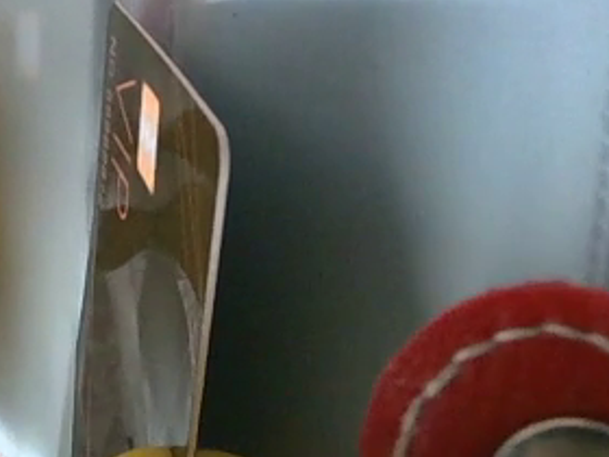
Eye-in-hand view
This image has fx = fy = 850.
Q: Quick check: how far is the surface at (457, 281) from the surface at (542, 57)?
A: Around 0.022 meters, point to point.
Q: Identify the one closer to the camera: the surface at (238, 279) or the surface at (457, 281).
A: the surface at (457, 281)
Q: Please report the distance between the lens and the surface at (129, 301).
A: I'd say 0.113 meters.
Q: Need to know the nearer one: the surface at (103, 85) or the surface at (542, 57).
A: It's the surface at (542, 57).
